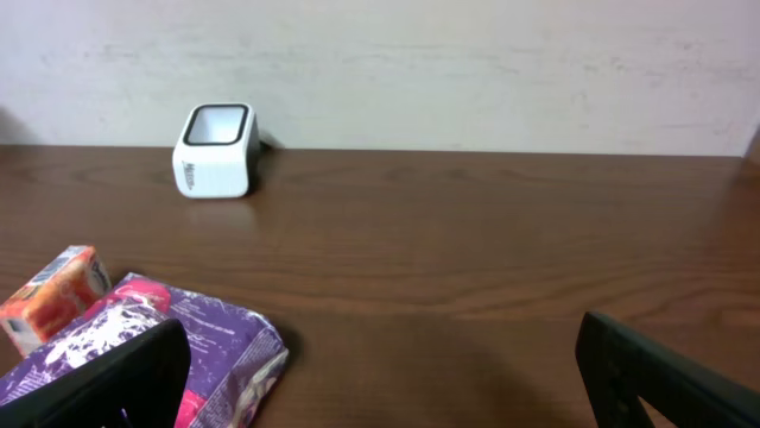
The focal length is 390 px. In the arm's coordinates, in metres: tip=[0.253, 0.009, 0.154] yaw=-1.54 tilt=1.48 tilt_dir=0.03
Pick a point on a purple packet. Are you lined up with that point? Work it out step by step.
Purple packet: pixel (239, 352)
Where the gripper would land if lowered straight down: below the picture
Error right in the picture ≈ -0.080 m
Error up in the picture ≈ 0.086 m
Picture right, in the arm's axes = (cos(yaw), sin(yaw)) = (cos(-1.54), sin(-1.54)) = (0.031, -1.000)
Picture up, in the arm's axes = (-sin(yaw), cos(yaw)) = (1.000, 0.031)
Move = error right * picture right + error up * picture up = -0.080 * (0.031, -1.000) + 0.086 * (1.000, 0.031) = (0.084, 0.083) m
Goal = tip + move = (0.253, 0.009) + (0.084, 0.083) = (0.337, 0.092) m
Distance to move = sqrt(0.084^2 + 0.083^2) = 0.118 m
Lined up (within 0.02 m)? 0.118 >= 0.02, so no
